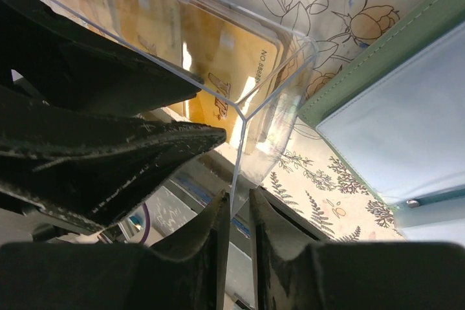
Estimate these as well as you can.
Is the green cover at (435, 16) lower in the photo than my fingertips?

No.

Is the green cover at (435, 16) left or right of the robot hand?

Right, I think.

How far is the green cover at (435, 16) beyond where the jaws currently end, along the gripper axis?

Around 2.0 cm to go.

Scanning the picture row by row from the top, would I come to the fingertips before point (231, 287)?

Yes.

